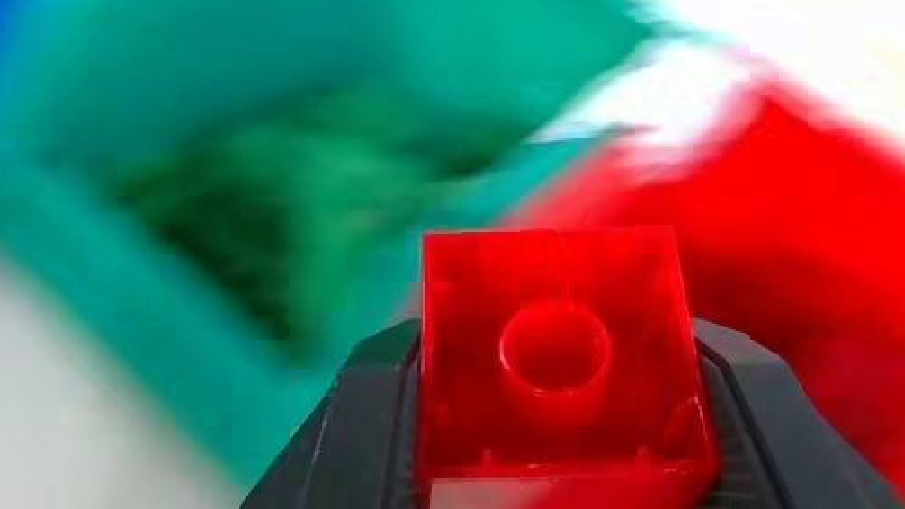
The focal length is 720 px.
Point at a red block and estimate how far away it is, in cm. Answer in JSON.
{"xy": [567, 373], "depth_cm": 8.4}
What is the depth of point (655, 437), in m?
0.078
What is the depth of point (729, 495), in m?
0.068
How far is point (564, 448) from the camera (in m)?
0.078
